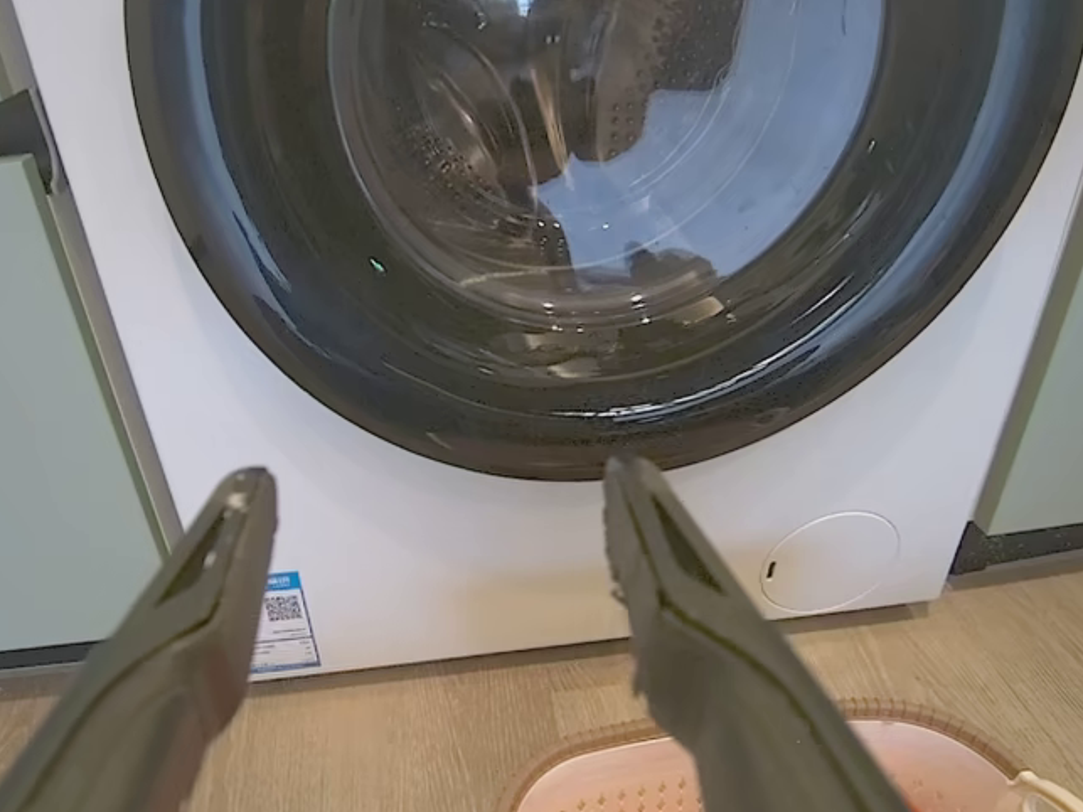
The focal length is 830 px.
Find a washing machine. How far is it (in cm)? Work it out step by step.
Pixel: (575, 101)
Edge pixels: (64, 237), (1065, 237)
Apparent size = 1065 - 64 = 1001 px
Real size ≈ 61.4 cm
Depth = focal length × real size / apparent size = 830 × 61.4 / 1001 = 50.9 cm
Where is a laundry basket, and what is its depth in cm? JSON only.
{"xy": [605, 801], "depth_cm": 49.2}
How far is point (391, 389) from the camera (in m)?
0.510
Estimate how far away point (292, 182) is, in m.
0.456
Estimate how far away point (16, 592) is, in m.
0.625
